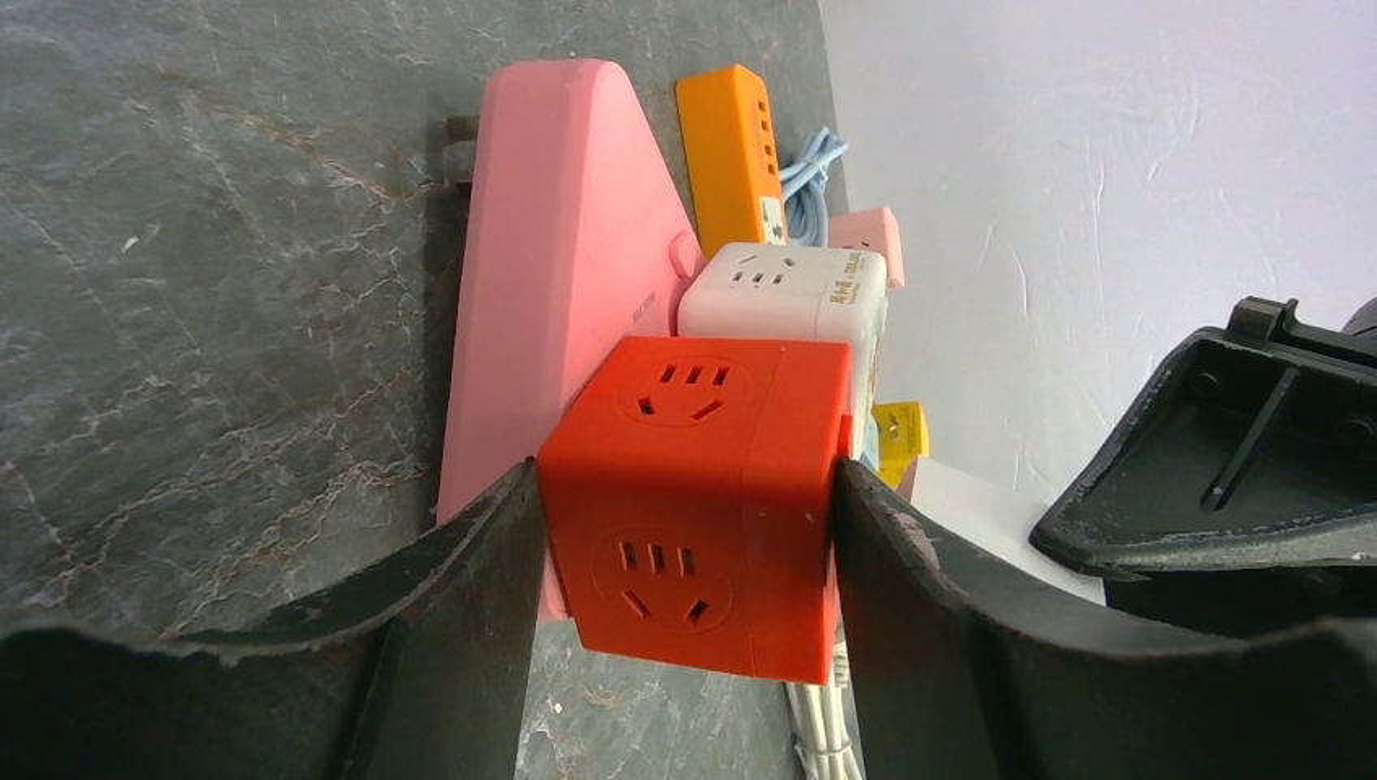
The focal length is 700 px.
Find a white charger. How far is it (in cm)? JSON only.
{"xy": [801, 293], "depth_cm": 20.2}
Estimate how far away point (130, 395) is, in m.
0.112
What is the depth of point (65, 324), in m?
0.105
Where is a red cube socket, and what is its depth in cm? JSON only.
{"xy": [686, 462], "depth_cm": 13.3}
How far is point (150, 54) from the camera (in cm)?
12.0
